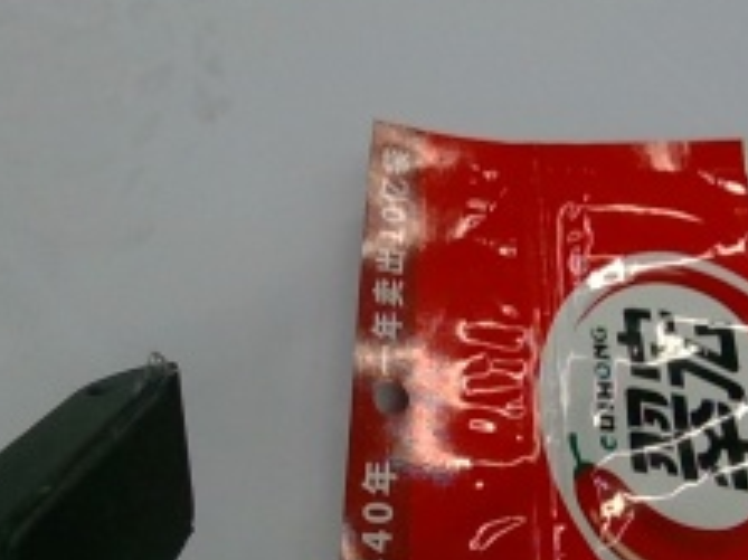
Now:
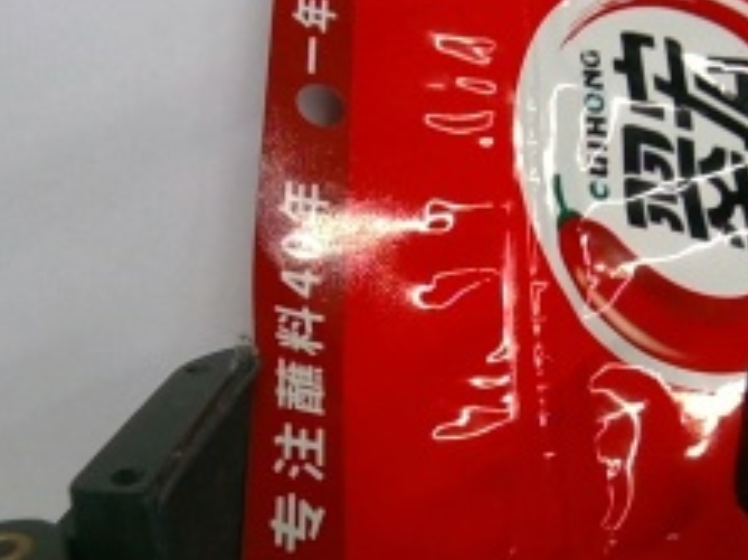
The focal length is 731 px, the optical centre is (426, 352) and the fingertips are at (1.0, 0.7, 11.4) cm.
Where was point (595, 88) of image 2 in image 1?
[603, 359]
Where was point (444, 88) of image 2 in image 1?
[483, 368]
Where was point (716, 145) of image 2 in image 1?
[704, 398]
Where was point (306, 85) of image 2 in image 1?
[380, 377]
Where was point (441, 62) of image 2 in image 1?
[480, 347]
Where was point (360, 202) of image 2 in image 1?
[420, 471]
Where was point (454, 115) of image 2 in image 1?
[492, 388]
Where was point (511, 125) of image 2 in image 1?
[536, 393]
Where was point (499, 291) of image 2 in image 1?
[527, 533]
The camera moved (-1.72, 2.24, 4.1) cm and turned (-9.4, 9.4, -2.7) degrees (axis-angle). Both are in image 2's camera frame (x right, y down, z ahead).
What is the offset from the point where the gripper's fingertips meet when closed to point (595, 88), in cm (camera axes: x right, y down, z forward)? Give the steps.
Same point in image 1: (603, 359)
Lens distortion: small
Without the rotation = (603, 359) rotated by (9.4, -9.4, 2.7) degrees = (483, 245)
Shift in y = 245 - 88 = 157 px
Pixels from centre = 245 - 352 = -107 px
Depth = (focal length * move down - pixels from centre * move ahead) / shift = (731 * 2.24 - (-107) * 4.1) / 157 = (1637.44 - (-438.7)) / 157 = 2076.14 / 157 = 13.2 cm
Right of the camera = (x - centre x) * depth / focal length = (595 - 426) * 13.2 / 731 = 3.1 cm
Down from the camera = (y - centre y) * depth / focal length = (88 - 352) * 13.2 / 731 = -4.8 cm
Offset = (right, down, depth) - fingertips = (3.1, -4.8, 13.2) - (1.0, 0.7, 11.4) = (2.1, -5.5, 1.8) cm
Is that point where the fingertips would close? no
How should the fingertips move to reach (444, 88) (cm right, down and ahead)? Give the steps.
Same point in image 1: (483, 368)
Lens distortion: small
Without the rotation = (483, 368) rotated by (9.4, -9.4, 2.7) degrees = (365, 247)
Shift in y = 247 - 88 = 159 px
Pixels from centre = 247 - 352 = -105 px
Depth = (focal length * move down - pixels from centre * move ahead) / shift = (731 * 2.24 - (-105) * 4.1) / 159 = (1637.44 - (-430.5)) / 159 = 2067.94 / 159 = 13.0 cm
Right of the camera = (x - centre x) * depth / focal length = (444 - 426) * 13.0 / 731 = 0.3 cm
Down from the camera = (y - centre y) * depth / focal length = (88 - 352) * 13.0 / 731 = -4.7 cm
Offset = (right, down, depth) - fingertips = (0.3, -4.7, 13.0) - (1.0, 0.7, 11.4) = (-0.7, -5.4, 1.6) cm
Is that point where the fingertips would close? no
